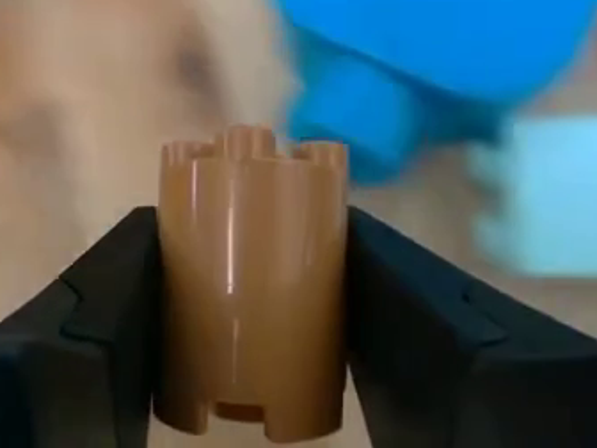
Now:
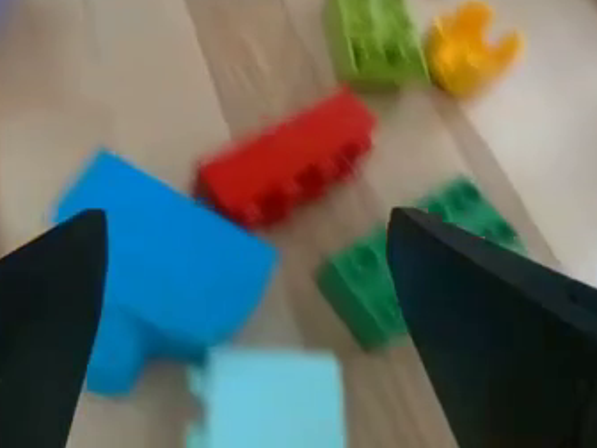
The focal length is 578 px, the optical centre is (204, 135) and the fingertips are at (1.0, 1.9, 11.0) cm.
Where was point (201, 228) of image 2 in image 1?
out of view
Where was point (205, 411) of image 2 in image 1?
[503, 197]
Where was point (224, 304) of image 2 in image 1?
[537, 48]
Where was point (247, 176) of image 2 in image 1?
out of view
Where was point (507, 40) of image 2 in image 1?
out of view
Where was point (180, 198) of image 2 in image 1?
out of view
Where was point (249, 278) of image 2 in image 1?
[573, 6]
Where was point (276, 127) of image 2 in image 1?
out of view
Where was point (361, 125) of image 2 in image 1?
out of view
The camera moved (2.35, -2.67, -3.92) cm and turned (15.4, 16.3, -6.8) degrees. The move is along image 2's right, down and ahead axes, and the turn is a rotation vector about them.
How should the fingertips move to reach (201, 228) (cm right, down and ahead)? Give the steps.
In image 1: out of view, so can't triangulate
Depth ≈ 16.9 cm
Right of the camera = (x - centre x) · depth / focal length = (201 - 204) · 16.9 / 578 = -0.1 cm
Down from the camera = (y - centre y) · depth / focal length = (228 - 135) · 16.9 / 578 = 2.7 cm
Offset = (right, down, depth) - fingertips = (-0.1, 2.7, 16.9) - (1.0, 1.9, 11.0) = (-1.1, 0.8, 5.9) cm
Is that point where the fingertips would close? no
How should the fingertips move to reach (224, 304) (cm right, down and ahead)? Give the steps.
In image 1: (537, 48)
Lens distortion: small
Corrected for the turn = (537, 48) rotated by (-15.4, -16.3, 6.8) degrees = (343, 233)
Disparity in x = 343 - 224 = 119 px
Pixels from centre = 343 - 204 = 139 px
Depth = (focal length · move right - pixels from centre · move ahead) / disparity = (578 · 2.35 - 139 · (-3.92)) / 119 = (1358.3 - (-544.88)) / 119 = 1903.18 / 119 = 16.0 cm
Right of the camera = (x - centre x) · depth / focal length = (224 - 204) · 16.0 / 578 = 0.6 cm
Down from the camera = (y - centre y) · depth / focal length = (304 - 135) · 16.0 / 578 = 4.7 cm
Offset = (right, down, depth) - fingertips = (0.6, 4.7, 16.0) - (1.0, 1.9, 11.0) = (-0.4, 2.8, 5.0) cm
Is that point where the fingertips would close? no
